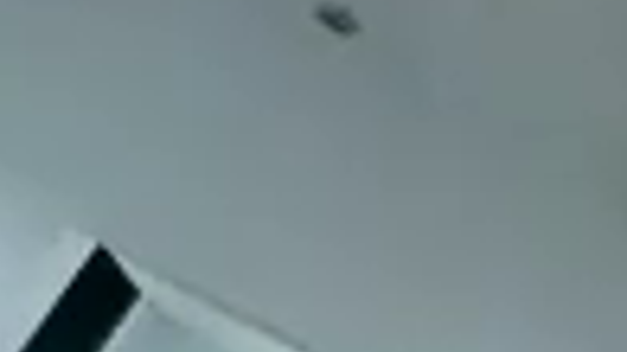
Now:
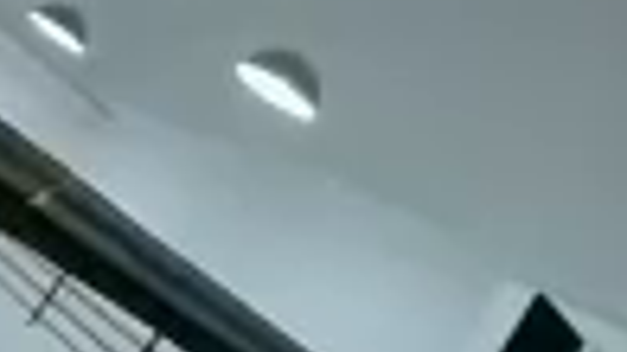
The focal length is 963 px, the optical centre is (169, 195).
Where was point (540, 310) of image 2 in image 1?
[99, 261]
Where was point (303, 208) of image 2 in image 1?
out of view
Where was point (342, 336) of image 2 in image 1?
out of view
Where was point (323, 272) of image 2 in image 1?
out of view
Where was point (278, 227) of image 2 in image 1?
out of view
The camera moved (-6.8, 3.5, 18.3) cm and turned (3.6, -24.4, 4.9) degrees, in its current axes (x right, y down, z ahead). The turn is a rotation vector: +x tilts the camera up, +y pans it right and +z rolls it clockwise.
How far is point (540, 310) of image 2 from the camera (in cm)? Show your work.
In image 1: (99, 261)
Lens distortion: too large to triangulate
Depth ≈ 507.2 cm
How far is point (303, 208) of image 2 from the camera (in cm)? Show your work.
In image 1: out of view, so can't triangulate
Depth ≈ 575.4 cm
